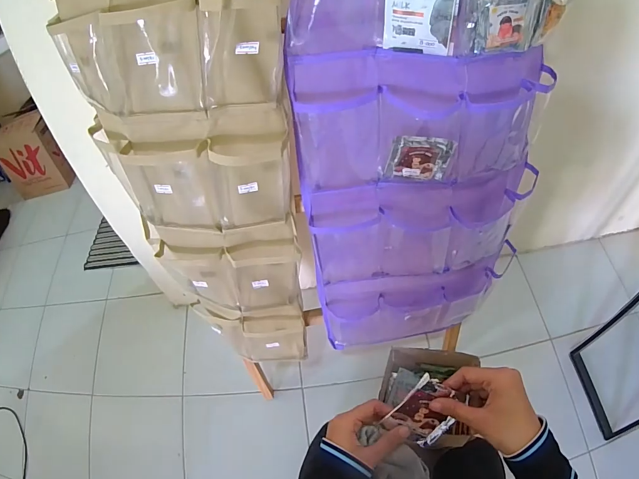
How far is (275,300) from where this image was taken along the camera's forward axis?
574mm

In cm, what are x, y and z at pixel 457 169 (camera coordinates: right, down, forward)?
(16.9, -8.6, 44.8)

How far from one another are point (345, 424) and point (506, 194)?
39.3cm

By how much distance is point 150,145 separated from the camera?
1.320 feet

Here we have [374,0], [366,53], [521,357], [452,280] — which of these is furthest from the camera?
[521,357]

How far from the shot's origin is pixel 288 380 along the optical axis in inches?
32.98

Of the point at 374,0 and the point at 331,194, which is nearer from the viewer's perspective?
the point at 374,0

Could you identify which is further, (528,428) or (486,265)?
(486,265)

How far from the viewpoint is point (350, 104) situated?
397 mm

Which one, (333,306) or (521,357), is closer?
(333,306)

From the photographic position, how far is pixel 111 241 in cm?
118.9

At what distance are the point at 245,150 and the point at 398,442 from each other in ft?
1.111

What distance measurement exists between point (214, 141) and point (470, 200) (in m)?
0.350

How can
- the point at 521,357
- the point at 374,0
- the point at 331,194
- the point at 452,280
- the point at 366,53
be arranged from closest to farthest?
1. the point at 374,0
2. the point at 366,53
3. the point at 331,194
4. the point at 452,280
5. the point at 521,357

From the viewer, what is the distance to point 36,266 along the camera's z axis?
1166 mm

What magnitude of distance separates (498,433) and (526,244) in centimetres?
76.5

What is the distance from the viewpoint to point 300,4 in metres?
0.340

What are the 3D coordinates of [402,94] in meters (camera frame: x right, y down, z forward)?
(0.088, -0.162, 0.400)

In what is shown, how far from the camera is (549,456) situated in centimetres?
25.7

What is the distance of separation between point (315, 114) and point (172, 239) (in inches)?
10.06

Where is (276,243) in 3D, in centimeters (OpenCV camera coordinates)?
(-5.8, 0.5, 51.9)

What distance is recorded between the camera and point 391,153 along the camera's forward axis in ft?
1.477

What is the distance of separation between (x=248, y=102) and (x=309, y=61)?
79 millimetres
